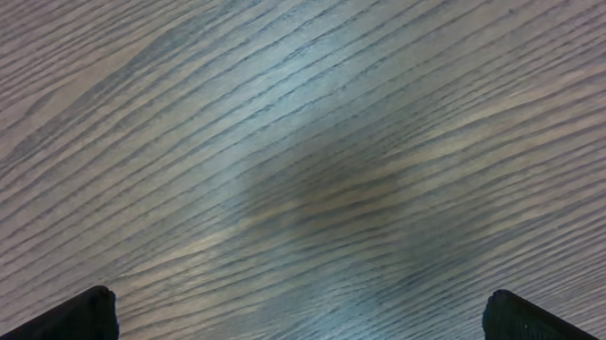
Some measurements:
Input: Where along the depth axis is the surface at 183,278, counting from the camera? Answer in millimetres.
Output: ~230 millimetres
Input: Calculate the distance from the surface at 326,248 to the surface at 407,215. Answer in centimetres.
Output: ~5.3 centimetres
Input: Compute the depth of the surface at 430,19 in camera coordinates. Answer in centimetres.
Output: ~20.5 centimetres
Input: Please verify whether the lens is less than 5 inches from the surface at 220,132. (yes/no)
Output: no
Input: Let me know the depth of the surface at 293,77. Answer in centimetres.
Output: ~21.3 centimetres
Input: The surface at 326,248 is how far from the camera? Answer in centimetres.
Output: ~22.3 centimetres
